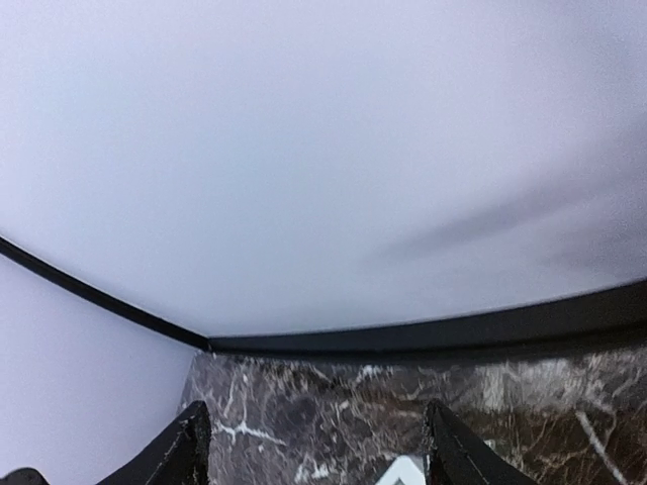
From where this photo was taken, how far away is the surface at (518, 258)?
About 0.133 m
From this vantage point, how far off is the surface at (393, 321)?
About 0.250 m
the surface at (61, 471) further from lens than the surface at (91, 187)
Yes
